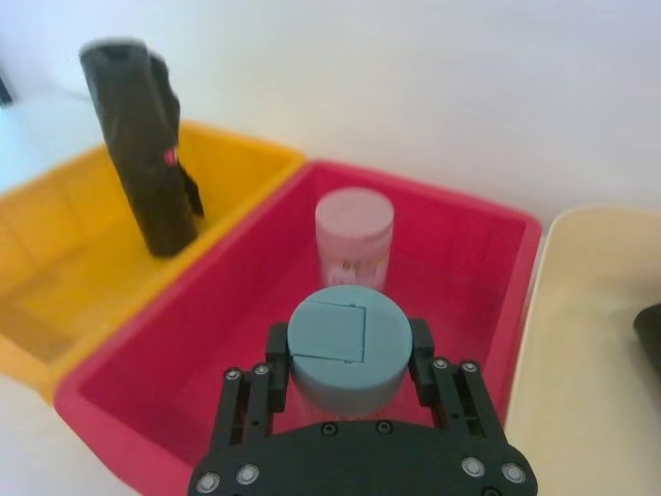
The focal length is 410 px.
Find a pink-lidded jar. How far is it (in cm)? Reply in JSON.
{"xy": [352, 239], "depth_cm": 24.3}
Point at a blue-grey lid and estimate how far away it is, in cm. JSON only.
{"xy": [345, 345], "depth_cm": 15.5}
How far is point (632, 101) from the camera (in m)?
0.29
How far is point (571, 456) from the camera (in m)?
0.23
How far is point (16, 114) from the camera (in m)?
0.59
